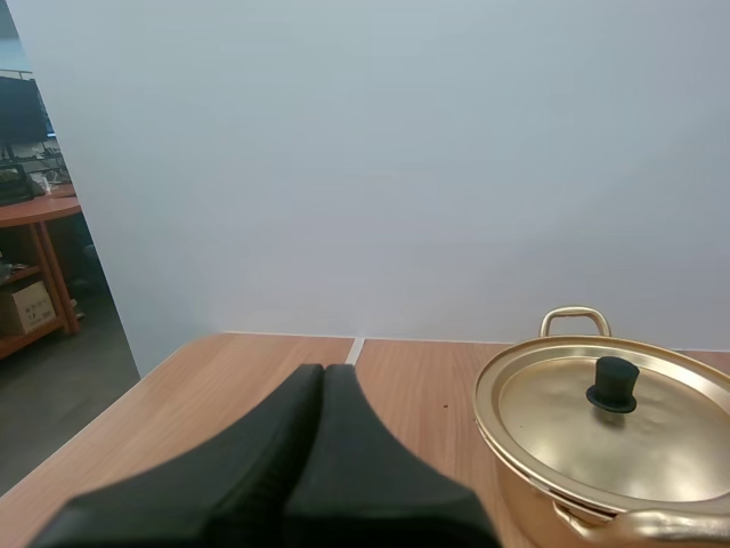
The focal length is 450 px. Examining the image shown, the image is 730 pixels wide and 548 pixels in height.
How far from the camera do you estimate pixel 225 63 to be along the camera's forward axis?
1.439 feet

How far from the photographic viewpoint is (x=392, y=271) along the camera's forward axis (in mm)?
491

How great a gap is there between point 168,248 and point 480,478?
1.425 feet

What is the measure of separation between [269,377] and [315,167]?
225 mm

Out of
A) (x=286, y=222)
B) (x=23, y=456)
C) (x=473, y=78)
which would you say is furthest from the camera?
(x=23, y=456)

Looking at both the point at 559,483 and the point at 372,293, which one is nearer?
the point at 559,483

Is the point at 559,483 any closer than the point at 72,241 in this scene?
Yes

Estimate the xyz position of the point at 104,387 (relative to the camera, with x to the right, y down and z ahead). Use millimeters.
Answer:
(-1088, 465, 1779)

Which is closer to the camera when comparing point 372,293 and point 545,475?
point 545,475

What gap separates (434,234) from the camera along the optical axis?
466 mm

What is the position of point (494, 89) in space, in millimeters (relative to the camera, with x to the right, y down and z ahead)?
(110, -167, 402)

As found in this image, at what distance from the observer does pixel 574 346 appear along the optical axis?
338 millimetres

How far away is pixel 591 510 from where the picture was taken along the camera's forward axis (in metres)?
0.207

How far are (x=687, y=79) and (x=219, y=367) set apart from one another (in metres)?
0.526

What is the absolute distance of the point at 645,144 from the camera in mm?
395

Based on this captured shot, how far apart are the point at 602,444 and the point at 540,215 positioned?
0.251m

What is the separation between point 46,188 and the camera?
2323 mm

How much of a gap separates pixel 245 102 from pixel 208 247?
0.176 m

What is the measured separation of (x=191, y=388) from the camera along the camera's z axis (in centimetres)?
45.6

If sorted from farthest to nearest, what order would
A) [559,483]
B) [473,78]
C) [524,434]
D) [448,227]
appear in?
[448,227] > [473,78] > [524,434] > [559,483]

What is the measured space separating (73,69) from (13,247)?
222.7 cm

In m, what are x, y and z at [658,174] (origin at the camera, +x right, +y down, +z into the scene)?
(0.261, -0.090, 0.401)

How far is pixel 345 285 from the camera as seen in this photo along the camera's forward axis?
20.08 inches
